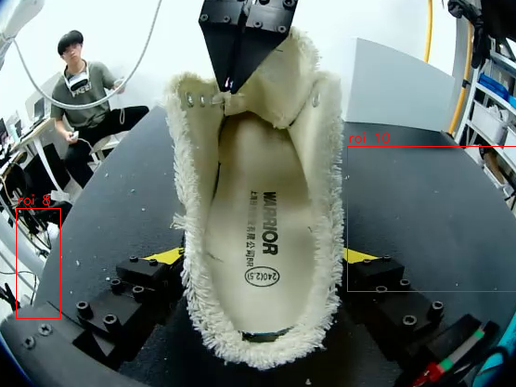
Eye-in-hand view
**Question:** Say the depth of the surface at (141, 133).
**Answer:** 10.7 in

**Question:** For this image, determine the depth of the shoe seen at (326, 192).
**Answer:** 3.4 in

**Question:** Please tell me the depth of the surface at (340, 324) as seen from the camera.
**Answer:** 3.5 in

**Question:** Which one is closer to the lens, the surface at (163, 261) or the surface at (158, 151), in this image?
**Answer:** The surface at (163, 261)

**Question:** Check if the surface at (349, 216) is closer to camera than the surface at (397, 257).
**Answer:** No

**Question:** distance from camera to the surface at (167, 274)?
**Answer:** 2.9 in

